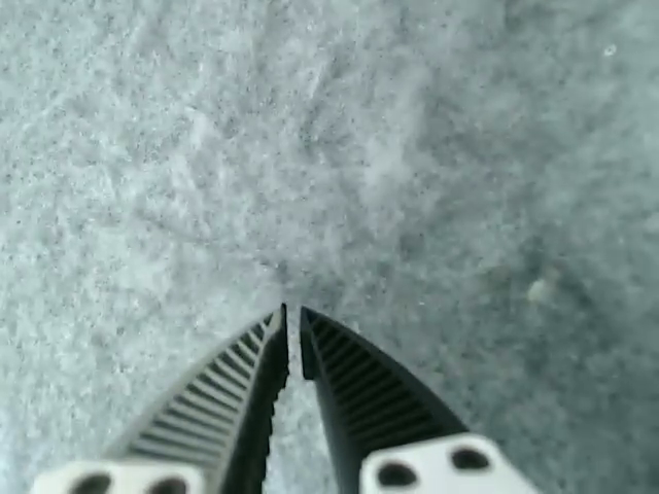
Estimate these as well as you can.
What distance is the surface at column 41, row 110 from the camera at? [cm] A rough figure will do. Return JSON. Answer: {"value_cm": 20}
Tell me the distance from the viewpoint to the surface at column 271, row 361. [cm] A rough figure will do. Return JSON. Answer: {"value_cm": 11}
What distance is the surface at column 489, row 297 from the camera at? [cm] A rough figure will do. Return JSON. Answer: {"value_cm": 13}
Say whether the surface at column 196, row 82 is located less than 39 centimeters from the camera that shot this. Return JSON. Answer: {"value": true}
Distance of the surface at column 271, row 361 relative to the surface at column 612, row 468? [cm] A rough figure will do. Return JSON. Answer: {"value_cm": 9}
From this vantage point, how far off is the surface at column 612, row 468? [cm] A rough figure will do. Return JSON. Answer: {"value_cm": 12}
